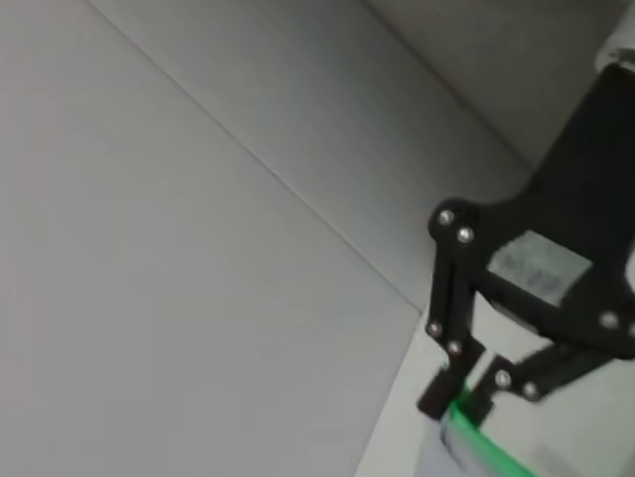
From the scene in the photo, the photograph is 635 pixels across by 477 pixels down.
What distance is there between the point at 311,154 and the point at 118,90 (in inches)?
7.47

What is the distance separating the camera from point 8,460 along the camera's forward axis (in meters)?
0.548

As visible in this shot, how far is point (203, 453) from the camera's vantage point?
24.86 inches

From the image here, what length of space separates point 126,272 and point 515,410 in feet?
0.918

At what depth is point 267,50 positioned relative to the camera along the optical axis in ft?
2.996

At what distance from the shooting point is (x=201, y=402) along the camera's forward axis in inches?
25.71

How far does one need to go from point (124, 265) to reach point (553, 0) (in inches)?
22.32

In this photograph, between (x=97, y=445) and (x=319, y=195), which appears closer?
(x=97, y=445)

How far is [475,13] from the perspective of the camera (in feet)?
3.393

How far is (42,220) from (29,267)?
1.55 inches

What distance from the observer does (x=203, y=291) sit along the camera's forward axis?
0.708m

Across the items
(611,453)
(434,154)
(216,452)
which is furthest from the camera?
(434,154)

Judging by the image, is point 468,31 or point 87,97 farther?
point 468,31

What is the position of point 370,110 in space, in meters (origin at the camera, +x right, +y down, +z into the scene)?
(0.052, -0.127, 0.972)

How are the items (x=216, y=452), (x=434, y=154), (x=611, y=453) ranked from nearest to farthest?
(x=611, y=453), (x=216, y=452), (x=434, y=154)

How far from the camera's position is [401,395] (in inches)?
29.31

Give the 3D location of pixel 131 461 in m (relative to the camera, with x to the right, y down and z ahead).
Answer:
(-0.113, 0.136, 0.595)

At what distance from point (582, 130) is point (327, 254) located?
0.505 metres

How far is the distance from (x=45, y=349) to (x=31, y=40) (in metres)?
0.250

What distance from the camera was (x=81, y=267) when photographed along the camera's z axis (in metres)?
0.650

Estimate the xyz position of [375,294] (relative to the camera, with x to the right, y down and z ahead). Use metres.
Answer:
(0.049, 0.048, 0.833)

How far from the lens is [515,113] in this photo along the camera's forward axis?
1086 mm
